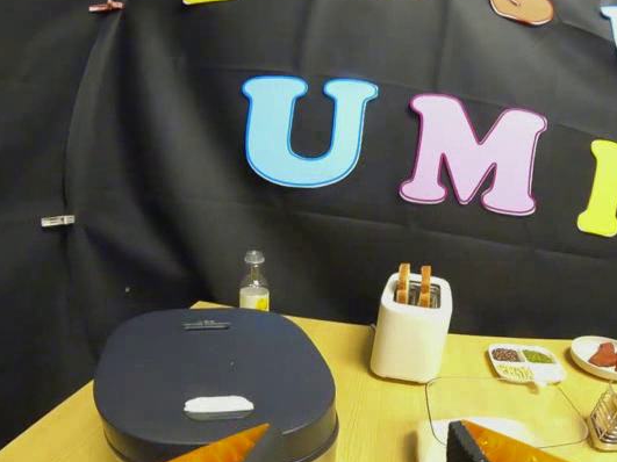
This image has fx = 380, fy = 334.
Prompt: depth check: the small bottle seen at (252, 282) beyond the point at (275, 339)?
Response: yes

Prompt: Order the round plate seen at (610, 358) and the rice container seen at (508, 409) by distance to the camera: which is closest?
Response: the rice container

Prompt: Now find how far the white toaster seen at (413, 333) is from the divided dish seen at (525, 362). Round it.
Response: ~29 centimetres

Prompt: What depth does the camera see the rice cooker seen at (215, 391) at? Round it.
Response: ~28 centimetres

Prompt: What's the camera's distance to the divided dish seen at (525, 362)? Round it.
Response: ~61 centimetres

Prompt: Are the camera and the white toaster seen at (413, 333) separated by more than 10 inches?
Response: yes

